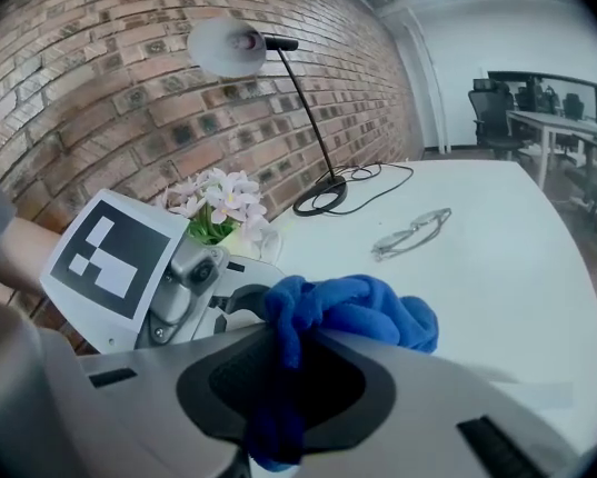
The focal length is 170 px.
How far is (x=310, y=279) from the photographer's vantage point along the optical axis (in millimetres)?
231

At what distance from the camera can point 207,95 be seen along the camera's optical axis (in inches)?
11.12

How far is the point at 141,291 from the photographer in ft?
0.21

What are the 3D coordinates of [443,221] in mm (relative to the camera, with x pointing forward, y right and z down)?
(211, 221, -26)

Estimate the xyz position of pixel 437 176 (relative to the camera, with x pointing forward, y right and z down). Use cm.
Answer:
(32.3, 33.4, -14.9)

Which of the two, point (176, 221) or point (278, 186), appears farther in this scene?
point (278, 186)

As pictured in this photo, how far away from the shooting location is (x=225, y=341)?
70mm

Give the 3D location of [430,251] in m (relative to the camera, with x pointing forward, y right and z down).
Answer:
(0.184, 0.170, 0.017)

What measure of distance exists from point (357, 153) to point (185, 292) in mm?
884

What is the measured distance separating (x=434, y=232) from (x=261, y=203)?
0.38 metres

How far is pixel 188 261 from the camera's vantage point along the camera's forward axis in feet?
0.28

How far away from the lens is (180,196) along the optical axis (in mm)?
256

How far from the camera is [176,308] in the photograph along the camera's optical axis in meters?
0.08

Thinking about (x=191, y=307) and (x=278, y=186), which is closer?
(x=191, y=307)

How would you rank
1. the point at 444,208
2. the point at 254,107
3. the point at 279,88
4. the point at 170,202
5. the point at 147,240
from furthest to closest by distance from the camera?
the point at 279,88 → the point at 254,107 → the point at 170,202 → the point at 444,208 → the point at 147,240

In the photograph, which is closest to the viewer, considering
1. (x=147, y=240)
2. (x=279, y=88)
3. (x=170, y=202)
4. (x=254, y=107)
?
(x=147, y=240)

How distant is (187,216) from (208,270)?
0.18 meters

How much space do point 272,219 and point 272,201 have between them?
5.1cm

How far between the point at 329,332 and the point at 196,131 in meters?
0.42

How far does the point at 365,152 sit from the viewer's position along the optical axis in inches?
32.07

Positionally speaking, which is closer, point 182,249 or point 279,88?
point 182,249

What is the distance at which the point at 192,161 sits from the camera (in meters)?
0.30

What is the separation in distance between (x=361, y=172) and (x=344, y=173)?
2.84 inches
